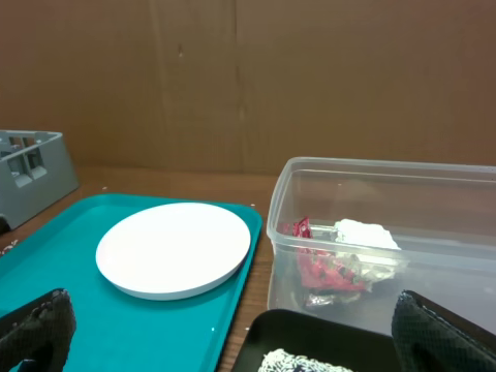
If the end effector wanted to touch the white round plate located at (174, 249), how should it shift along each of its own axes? left by 2.9in / down by 6.9in / forward by 10.8in
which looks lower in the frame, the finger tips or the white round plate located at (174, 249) the finger tips
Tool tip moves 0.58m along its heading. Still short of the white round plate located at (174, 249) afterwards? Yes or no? no
